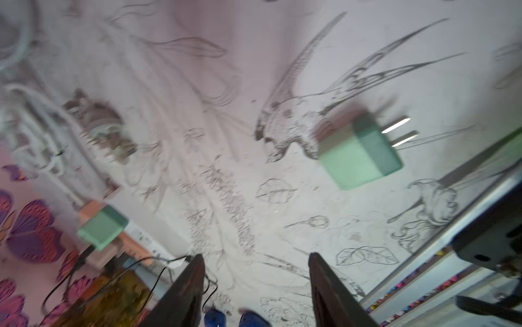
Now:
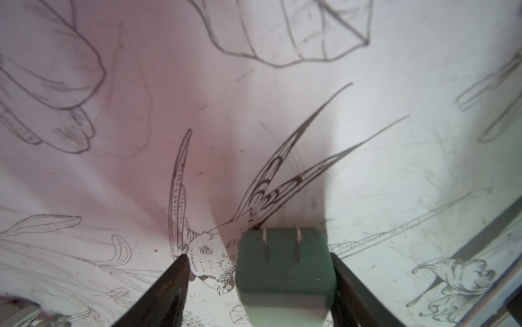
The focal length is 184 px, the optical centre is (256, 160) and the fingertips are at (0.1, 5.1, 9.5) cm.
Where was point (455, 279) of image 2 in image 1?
[431, 204]
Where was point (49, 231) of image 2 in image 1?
[194, 55]
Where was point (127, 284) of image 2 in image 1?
[208, 126]
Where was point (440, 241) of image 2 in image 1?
[437, 163]
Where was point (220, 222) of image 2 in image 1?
[314, 91]
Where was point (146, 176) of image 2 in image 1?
[295, 35]
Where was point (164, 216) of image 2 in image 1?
[283, 72]
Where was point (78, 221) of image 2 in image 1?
[221, 54]
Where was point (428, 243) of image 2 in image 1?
[429, 161]
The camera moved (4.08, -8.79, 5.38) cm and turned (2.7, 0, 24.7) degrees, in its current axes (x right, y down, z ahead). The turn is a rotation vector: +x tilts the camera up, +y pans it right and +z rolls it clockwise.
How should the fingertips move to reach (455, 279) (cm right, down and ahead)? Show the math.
Same point in image 1: (431, 204)
Lens distortion: small
With the camera's turn undone = (431, 204) rotated by (-2.7, 0, -24.7) degrees = (436, 135)
Shift in y = 135 - 279 = -144 px
Pixels from centre = 135 - 160 = -25 px
Depth = (focal length × move down - pixels from centre × move ahead) / shift = (184 × (-8.79) - (-25) × 5.38) / (-144) = (-1617.36 - (-134.5)) / (-144) = -1482.86 / (-144) = 10.3 cm
Right of the camera ≈ 11.2 cm
Down from the camera ≈ 6.3 cm
Offset = (right, down, depth) - fingertips = (11.2, 6.3, 10.3) - (0.1, 5.1, 9.5) = (11.1, 1.2, 0.8) cm
Would the fingertips close on that exact spot? no
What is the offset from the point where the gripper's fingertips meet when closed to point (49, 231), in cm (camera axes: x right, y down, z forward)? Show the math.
Same point in image 1: (194, 55)
Lens distortion: small, but non-square pixels can throw off triangulation
Estimated depth ≈ 11.0 cm
Right of the camera ≈ -12.4 cm
Down from the camera ≈ 4.0 cm
Offset = (right, down, depth) - fingertips = (-12.4, 4.0, 11.0) - (0.1, 5.1, 9.5) = (-12.5, -1.1, 1.5) cm
Would the fingertips close on that exact spot? no
